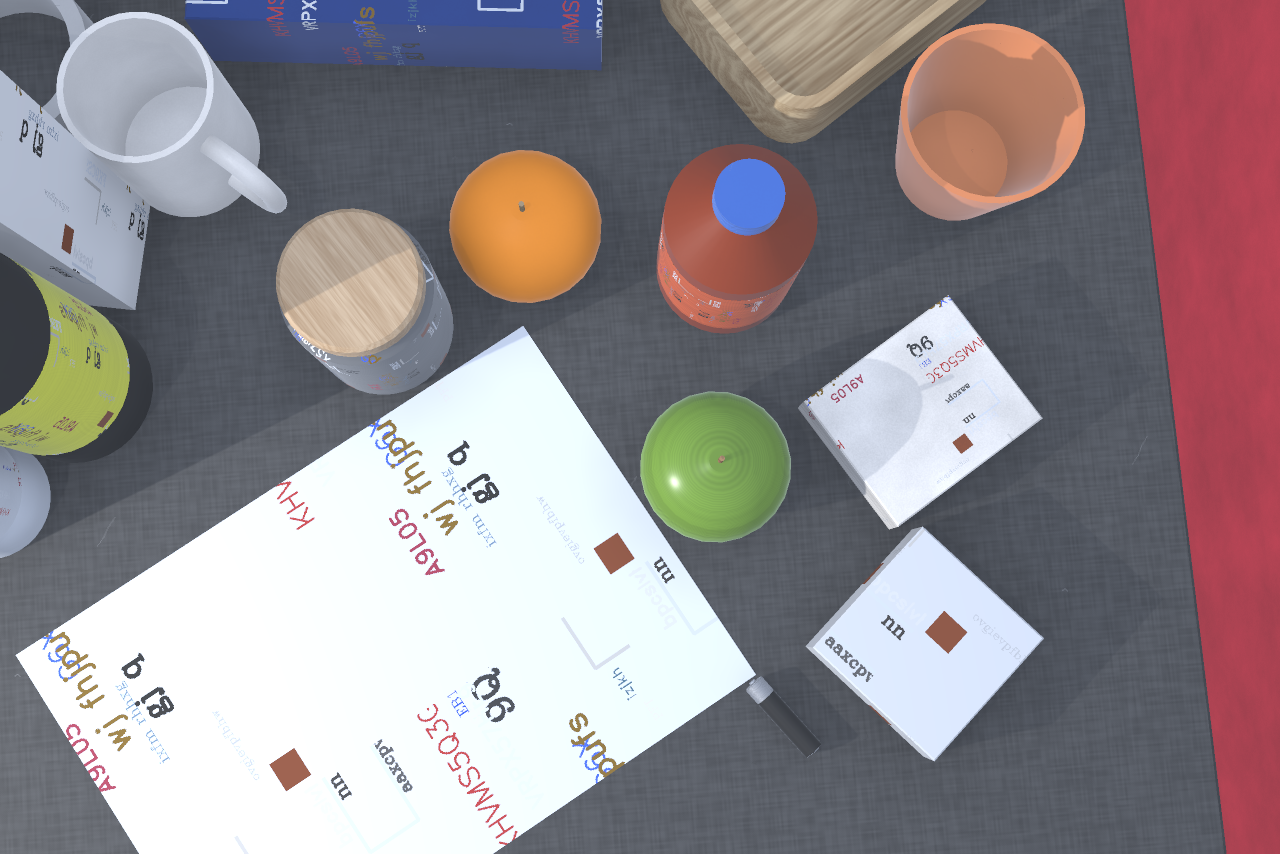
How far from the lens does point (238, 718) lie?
30.81 inches

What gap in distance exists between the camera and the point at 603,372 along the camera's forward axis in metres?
0.807

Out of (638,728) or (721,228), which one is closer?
(721,228)

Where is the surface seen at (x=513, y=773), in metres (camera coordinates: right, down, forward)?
(-0.062, 0.170, 0.783)

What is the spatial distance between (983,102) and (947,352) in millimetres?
132

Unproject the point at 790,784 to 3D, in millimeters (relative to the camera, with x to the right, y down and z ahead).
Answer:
(74, 176, 786)

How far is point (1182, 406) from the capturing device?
1.258 metres

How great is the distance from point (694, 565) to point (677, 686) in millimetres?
60

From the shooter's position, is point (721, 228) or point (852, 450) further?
point (852, 450)

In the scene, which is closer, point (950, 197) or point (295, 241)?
point (295, 241)

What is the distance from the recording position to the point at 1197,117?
1184 millimetres

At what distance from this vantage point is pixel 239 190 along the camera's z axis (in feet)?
2.584

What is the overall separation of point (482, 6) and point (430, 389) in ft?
0.620

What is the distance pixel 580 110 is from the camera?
0.823 m

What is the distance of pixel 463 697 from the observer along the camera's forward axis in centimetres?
78.6

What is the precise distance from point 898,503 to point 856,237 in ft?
0.464

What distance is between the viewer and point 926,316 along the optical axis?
2.582ft
